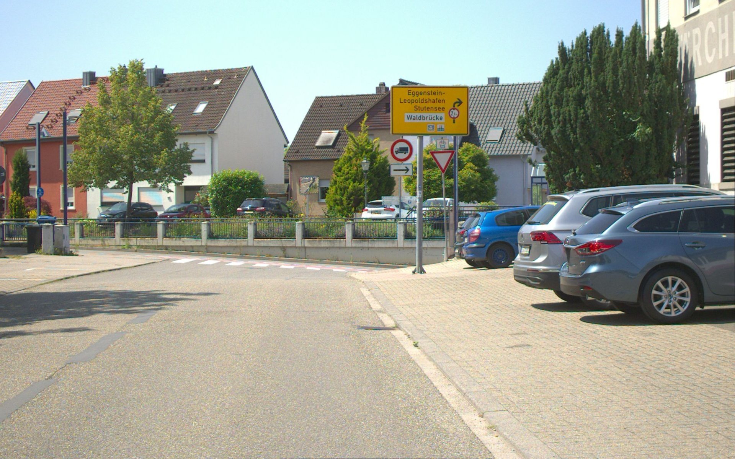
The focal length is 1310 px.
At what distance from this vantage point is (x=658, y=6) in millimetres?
32645

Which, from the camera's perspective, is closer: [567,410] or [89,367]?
[567,410]

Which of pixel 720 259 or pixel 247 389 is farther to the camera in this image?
pixel 720 259

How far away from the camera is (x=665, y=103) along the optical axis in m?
28.7

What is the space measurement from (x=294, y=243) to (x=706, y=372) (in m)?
51.9

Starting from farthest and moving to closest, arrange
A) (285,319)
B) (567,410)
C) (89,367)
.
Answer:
(285,319) → (89,367) → (567,410)

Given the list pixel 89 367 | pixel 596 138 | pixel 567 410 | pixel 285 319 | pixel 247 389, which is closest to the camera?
pixel 567 410

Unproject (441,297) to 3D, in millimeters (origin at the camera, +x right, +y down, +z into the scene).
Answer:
(1280, 1198, 21828)

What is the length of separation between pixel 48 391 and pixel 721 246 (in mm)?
8360

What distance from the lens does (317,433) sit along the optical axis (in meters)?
8.92

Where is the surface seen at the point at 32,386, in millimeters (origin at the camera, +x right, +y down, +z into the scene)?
(-2826, 1369, 11151)

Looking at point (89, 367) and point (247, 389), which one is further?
point (89, 367)

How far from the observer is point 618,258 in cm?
1549

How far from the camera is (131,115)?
225 ft

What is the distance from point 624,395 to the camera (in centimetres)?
1024

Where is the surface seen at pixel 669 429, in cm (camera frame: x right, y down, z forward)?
(201, 134, 866)

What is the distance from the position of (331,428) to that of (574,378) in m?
2.99

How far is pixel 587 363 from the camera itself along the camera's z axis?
40.5 ft

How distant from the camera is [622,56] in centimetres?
2860

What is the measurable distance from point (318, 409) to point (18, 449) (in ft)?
8.08

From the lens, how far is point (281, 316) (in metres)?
18.4

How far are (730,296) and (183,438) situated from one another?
881cm

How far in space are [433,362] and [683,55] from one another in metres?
17.8
